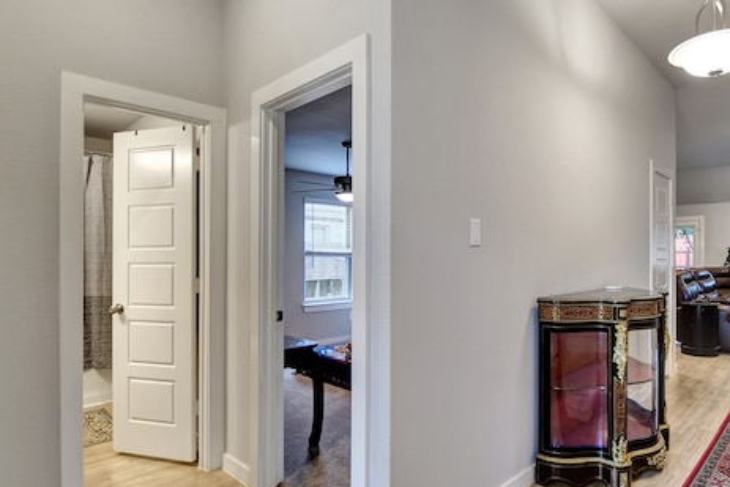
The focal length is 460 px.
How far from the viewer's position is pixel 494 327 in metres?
2.19

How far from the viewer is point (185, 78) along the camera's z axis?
8.98 feet

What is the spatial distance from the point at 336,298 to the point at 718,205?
7722mm

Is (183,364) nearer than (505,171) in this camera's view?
No

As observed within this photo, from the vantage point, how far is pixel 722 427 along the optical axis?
2.96 m

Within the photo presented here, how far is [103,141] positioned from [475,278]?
13.7 ft

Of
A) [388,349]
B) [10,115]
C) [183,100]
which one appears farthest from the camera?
[183,100]

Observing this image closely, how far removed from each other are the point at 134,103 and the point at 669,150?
4631mm

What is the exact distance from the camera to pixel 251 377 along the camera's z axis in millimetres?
2552

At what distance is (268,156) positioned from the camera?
253 centimetres

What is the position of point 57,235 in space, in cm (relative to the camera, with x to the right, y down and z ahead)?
(-143, -3, 233)

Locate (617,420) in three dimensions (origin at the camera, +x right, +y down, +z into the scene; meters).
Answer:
(1.33, 0.93, 2.24)

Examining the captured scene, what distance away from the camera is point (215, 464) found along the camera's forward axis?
2754mm

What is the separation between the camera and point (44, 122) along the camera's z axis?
7.61 feet

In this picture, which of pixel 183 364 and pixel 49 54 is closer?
pixel 49 54

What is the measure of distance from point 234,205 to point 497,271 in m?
1.53

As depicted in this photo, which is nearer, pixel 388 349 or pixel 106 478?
pixel 388 349

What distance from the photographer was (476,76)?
212 centimetres

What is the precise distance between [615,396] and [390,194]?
1.64m

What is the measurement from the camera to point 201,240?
2783 mm

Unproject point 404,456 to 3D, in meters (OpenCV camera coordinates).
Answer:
(0.16, 0.83, 1.76)

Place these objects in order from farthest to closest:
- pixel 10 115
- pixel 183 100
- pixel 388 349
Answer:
pixel 183 100 → pixel 10 115 → pixel 388 349

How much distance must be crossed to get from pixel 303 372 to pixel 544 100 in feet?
7.72
